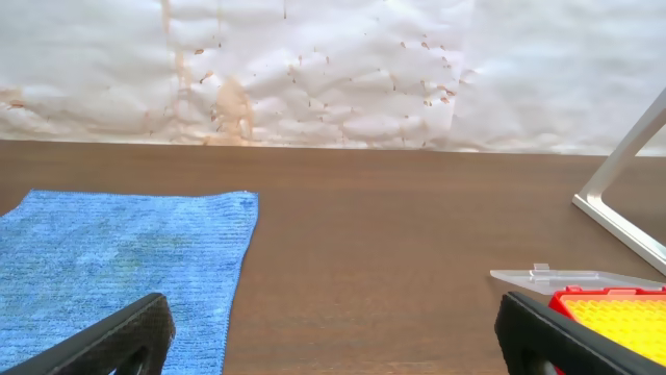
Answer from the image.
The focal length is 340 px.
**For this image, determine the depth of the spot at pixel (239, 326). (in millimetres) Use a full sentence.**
Relative to the camera, the spot at pixel (239, 326) sits at a depth of 288 mm.

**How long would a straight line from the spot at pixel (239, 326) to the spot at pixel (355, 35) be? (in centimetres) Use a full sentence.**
The vector from the spot at pixel (239, 326) to the spot at pixel (355, 35) has a length of 46.5 cm.

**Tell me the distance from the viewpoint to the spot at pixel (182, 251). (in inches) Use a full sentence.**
From the lens, the spot at pixel (182, 251) is about 14.1 in away.

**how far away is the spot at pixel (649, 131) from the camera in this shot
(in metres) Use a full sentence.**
In camera coordinates, the spot at pixel (649, 131) has a depth of 0.393 m.

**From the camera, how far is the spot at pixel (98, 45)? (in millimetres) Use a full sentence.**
The spot at pixel (98, 45) has a depth from the camera of 529 mm.

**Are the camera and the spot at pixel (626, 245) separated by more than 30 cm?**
Yep.

